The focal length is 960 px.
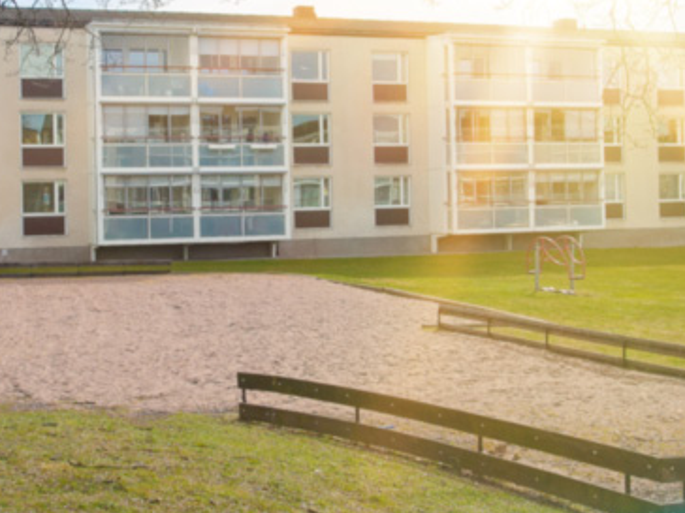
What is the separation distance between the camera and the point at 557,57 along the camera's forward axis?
4311 cm

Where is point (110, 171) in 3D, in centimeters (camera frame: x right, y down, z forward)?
(-858, -312, 3465)

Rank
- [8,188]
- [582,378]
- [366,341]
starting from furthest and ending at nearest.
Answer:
[8,188], [366,341], [582,378]

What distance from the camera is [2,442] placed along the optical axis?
336 inches

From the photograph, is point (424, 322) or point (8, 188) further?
point (8, 188)

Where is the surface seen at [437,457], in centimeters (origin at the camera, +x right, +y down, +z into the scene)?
(85, 184, 912)

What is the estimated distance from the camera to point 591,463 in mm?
8007

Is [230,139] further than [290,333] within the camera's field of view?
Yes

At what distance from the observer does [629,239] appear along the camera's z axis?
45317 millimetres

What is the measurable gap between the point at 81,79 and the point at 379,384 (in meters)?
25.4

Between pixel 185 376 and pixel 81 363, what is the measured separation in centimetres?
212

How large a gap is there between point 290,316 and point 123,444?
12114 millimetres

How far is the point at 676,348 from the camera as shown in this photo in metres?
14.0

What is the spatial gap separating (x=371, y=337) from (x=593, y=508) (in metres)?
9.87

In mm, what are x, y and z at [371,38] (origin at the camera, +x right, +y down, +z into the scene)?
(1166, -9064, 39682)

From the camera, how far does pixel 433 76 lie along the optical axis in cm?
4088

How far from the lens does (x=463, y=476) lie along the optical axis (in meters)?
8.81

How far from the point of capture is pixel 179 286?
2726 cm

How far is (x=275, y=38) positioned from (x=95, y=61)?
735cm

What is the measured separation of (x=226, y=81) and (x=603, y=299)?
18.1 meters

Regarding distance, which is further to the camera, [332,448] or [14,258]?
[14,258]

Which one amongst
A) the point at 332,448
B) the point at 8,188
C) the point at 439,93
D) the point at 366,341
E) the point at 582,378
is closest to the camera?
the point at 332,448

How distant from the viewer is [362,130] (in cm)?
3965
